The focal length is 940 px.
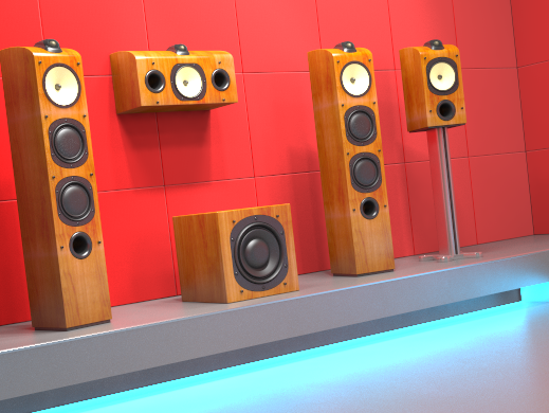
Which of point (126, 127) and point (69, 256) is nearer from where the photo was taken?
point (69, 256)

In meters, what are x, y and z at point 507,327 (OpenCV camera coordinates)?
(0.96, 0.50, 3.92)

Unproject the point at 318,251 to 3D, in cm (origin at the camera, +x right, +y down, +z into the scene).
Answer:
(22, 23, 472)

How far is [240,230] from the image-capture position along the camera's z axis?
12.1 feet

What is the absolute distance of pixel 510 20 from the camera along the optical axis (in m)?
5.69

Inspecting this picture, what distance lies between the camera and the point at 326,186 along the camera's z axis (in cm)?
434

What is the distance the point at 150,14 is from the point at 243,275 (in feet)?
4.36

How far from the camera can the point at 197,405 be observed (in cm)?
301

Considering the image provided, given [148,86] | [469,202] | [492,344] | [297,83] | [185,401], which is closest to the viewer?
[185,401]

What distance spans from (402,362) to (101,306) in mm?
1111

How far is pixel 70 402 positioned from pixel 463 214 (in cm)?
283

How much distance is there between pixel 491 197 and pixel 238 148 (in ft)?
5.81

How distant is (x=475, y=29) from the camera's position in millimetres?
5501

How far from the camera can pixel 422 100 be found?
452 cm

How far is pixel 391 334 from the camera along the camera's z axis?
4.07 meters

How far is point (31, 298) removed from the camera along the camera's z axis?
3.43 metres

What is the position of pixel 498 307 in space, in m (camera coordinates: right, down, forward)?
(1.07, 0.49, 4.54)

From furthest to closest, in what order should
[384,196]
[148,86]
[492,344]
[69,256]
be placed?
[384,196], [148,86], [492,344], [69,256]

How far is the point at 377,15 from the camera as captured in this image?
5048 mm

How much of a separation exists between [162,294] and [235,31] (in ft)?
4.29

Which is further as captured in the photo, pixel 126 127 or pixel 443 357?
pixel 126 127

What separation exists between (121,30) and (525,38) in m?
2.63
